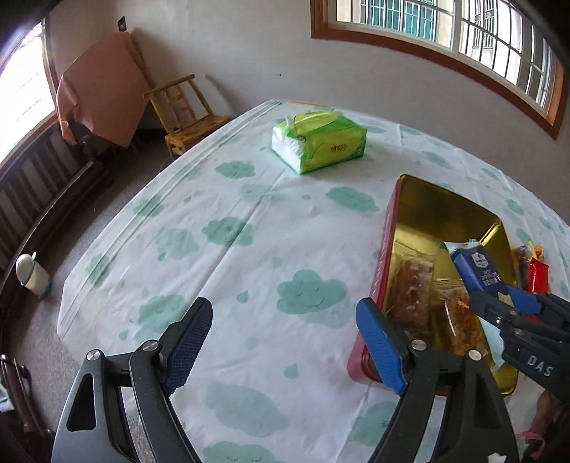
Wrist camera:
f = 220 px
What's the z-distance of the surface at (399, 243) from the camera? 23.2 cm.
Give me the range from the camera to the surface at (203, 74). 116.3 cm.
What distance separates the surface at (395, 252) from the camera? 22.1 cm.
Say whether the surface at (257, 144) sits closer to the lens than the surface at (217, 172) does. No.
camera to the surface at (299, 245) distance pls 23.6 cm.
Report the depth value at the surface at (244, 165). 33.6 cm.
